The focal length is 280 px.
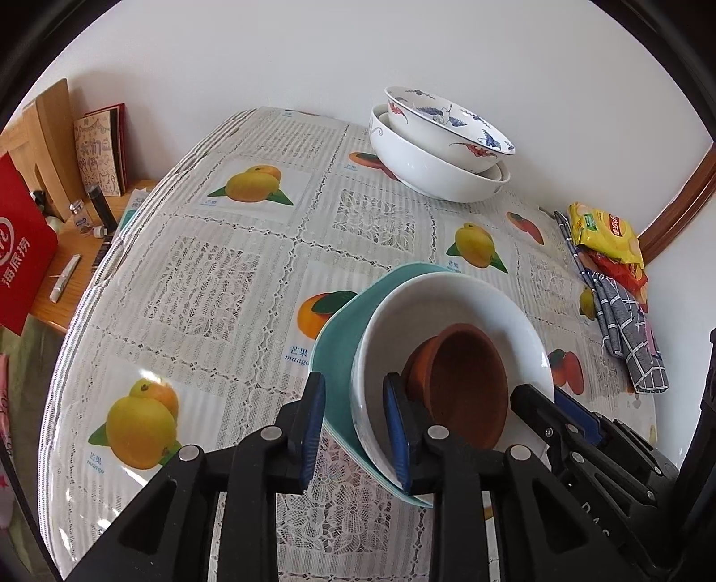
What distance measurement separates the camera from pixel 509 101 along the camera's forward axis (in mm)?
296

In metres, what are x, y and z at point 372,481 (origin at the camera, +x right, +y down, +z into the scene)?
(0.012, 0.107, 0.151)

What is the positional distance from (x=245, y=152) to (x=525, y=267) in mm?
373

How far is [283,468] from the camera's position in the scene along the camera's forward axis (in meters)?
0.064

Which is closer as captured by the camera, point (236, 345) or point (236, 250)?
point (236, 345)

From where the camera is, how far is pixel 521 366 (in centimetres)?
13.6

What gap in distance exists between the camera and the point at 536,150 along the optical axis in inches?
13.96

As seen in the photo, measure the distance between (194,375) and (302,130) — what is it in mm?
347

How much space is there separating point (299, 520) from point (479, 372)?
0.134 metres

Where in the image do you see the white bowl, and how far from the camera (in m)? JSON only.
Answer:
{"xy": [448, 295], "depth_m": 0.135}

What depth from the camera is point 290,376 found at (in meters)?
0.171

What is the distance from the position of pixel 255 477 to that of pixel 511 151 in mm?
372

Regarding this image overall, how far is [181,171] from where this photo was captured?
0.237m

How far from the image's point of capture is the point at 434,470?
6.3cm

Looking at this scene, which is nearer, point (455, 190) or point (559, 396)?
point (559, 396)

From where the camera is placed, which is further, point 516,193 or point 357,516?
point 516,193

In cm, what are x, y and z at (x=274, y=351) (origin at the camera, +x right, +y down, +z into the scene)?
(-5.2, 2.6, 17.6)

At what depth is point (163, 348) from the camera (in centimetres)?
15.3
